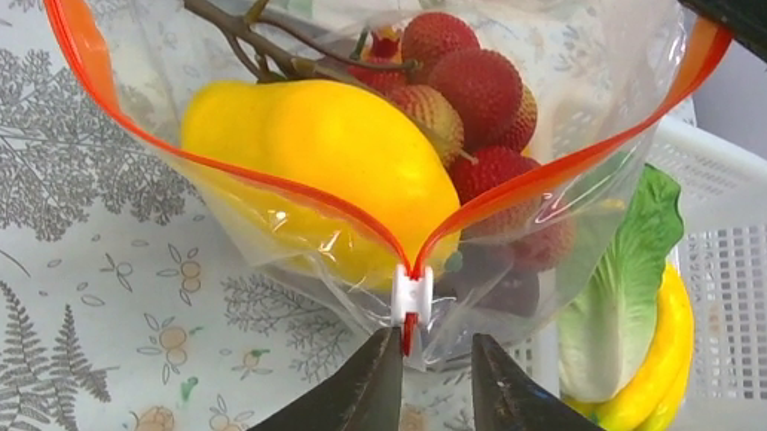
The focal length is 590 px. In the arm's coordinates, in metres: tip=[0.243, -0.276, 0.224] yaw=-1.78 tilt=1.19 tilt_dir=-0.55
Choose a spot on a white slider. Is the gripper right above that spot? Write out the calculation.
White slider: pixel (410, 293)
Where the gripper would land: (416, 347)
Offset right in the image ≈ -0.005 m
Offset up in the image ≈ 0.013 m
Image right, in the arm's axes = (cos(yaw), sin(yaw)) = (cos(-1.78), sin(-1.78)) = (-0.208, -0.978)
Image up, in the arm's axes = (-sin(yaw), cos(yaw)) = (0.978, -0.208)
Move = offset right × image right + offset up × image up = -0.005 × (-0.208, -0.978) + 0.013 × (0.978, -0.208) = (0.014, 0.002) m
New position = tip + move = (0.243, -0.276) + (0.014, 0.002) = (0.257, -0.274) m
Distance to move = √(0.014² + 0.002²) = 0.014 m
Lined up (within 0.02 m)? 0.014 < 0.02, so yes
